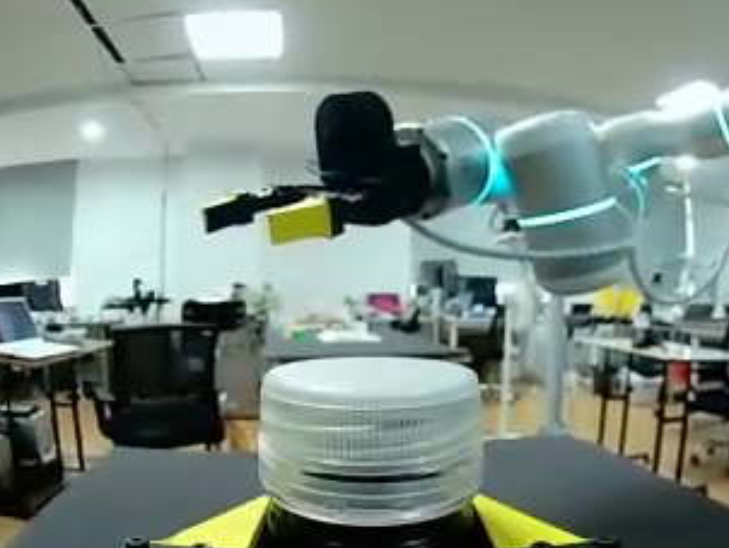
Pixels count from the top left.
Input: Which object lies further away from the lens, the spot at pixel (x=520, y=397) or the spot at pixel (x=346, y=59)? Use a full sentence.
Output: Measured from the camera, the farther of the spot at pixel (x=520, y=397) and the spot at pixel (x=346, y=59) is the spot at pixel (x=520, y=397).
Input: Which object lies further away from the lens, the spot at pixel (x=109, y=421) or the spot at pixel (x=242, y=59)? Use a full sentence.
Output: Measured from the camera, the farther of the spot at pixel (x=109, y=421) and the spot at pixel (x=242, y=59) is the spot at pixel (x=242, y=59).
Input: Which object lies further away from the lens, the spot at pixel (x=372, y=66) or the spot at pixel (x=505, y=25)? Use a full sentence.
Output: Measured from the camera, the farther of the spot at pixel (x=372, y=66) and the spot at pixel (x=505, y=25) is the spot at pixel (x=372, y=66).
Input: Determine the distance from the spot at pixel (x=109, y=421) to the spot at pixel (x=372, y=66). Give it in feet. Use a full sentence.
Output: As the crow flies, the spot at pixel (x=109, y=421) to the spot at pixel (x=372, y=66) is 8.1 feet.
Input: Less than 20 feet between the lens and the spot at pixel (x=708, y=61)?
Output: Yes
